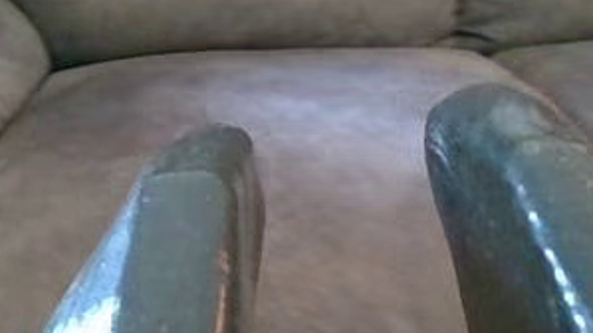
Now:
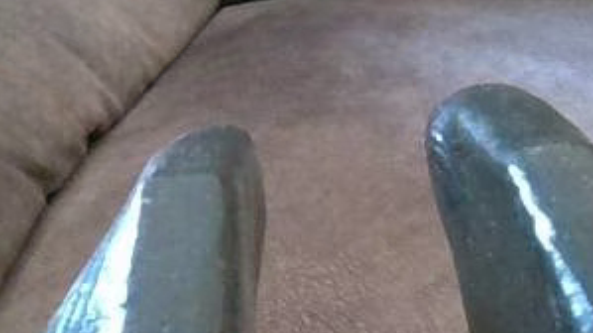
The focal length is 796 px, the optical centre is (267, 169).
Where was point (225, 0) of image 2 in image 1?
[53, 67]
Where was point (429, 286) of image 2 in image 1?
hidden
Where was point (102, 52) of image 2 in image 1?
out of view
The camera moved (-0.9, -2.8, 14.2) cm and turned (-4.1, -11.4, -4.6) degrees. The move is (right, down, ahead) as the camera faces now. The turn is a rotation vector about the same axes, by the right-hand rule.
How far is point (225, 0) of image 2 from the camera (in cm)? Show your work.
Match in image 1: (53, 67)
Lens distortion: small
Without the rotation = (53, 67) rotated by (4.1, 11.4, 4.6) degrees = (225, 2)
Disparity in y = 2 - 0 = 2 px, too small to triangulate
Depth ≈ 69.8 cm
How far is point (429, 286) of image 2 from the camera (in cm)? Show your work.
Match in image 1: hidden, so can't triangulate
Depth ≈ 32.0 cm
